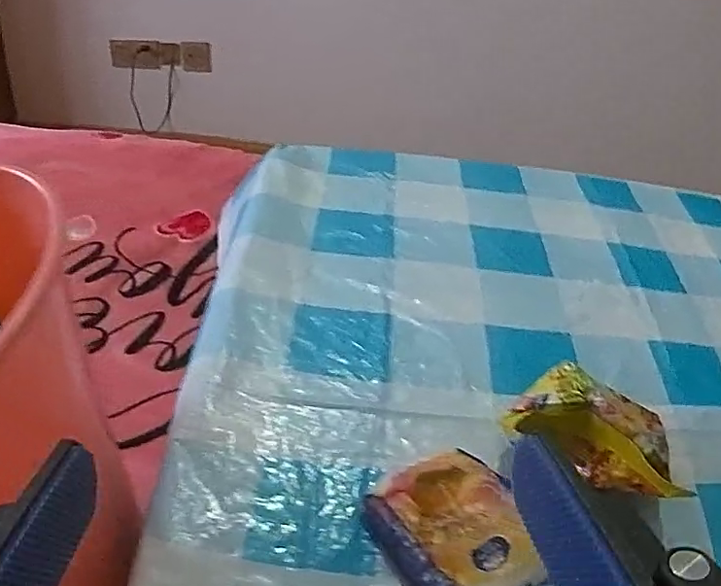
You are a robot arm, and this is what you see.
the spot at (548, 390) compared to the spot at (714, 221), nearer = The spot at (548, 390)
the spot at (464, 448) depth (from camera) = 283 mm
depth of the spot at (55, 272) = 172 mm
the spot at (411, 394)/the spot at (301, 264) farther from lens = The spot at (301, 264)
